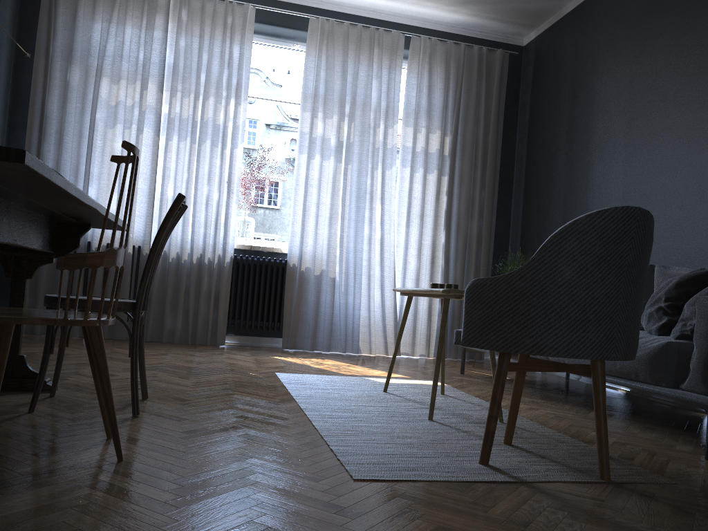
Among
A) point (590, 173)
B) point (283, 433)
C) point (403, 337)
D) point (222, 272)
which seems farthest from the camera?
point (403, 337)

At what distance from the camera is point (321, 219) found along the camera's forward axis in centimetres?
507

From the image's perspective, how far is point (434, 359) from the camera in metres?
5.24

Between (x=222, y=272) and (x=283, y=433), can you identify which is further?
(x=222, y=272)

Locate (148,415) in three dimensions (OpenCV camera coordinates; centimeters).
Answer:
(-73, 50, 219)

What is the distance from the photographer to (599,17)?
460cm

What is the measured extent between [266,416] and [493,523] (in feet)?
3.81

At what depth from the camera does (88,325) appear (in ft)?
5.05

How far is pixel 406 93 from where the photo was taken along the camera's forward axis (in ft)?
17.4

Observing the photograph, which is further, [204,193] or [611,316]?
[204,193]

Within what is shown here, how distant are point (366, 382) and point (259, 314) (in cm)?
176

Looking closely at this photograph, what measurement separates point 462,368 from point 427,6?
310 cm

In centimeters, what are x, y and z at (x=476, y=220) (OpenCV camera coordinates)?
(107, -48, 537)

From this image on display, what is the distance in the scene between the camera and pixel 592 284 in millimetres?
1778

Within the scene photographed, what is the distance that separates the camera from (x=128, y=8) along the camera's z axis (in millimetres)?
4816

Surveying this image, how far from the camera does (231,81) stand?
4925mm

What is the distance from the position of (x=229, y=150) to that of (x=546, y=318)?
3.72 m

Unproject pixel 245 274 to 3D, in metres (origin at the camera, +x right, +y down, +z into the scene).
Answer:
(-0.88, -0.01, 4.98)

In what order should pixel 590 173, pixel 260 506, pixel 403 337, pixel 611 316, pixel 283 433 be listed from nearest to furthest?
pixel 260 506 → pixel 611 316 → pixel 283 433 → pixel 590 173 → pixel 403 337

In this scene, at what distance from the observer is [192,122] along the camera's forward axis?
15.9 ft

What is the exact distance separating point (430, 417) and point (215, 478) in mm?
1173

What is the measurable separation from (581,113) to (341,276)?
2.28m

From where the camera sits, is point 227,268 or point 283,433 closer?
point 283,433
